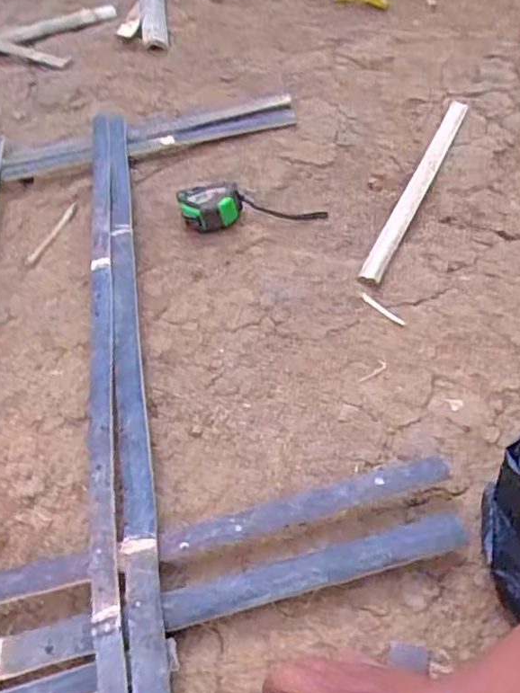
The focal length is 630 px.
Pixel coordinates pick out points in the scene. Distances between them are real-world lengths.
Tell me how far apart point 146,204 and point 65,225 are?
0.383 ft

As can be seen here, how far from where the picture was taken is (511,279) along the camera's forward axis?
0.728m

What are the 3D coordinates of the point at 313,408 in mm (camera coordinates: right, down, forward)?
(55, 63, 637)

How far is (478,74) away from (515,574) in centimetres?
84.6

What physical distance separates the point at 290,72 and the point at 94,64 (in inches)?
15.20

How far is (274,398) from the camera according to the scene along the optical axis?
64.9 cm

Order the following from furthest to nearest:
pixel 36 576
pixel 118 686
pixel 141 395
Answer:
pixel 141 395 → pixel 36 576 → pixel 118 686

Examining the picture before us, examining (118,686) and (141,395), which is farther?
(141,395)

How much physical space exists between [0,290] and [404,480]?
558mm

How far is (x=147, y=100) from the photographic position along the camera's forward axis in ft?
3.643

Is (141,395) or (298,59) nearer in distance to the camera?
(141,395)

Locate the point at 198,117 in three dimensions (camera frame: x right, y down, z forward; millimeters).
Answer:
(-96, -361, 1038)

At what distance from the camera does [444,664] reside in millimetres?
449

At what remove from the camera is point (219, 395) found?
0.660 meters

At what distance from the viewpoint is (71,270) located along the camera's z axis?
0.841 m

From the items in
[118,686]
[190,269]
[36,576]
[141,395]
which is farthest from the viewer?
[190,269]

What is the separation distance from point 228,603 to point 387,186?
24.41 inches

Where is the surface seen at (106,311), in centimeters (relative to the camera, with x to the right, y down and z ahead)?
(-16.8, -3.7, 70.7)

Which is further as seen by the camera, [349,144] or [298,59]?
[298,59]

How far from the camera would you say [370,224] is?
0.838 m

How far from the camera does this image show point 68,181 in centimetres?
97.6

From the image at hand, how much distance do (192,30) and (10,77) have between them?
35.1cm

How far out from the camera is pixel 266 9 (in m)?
1.292
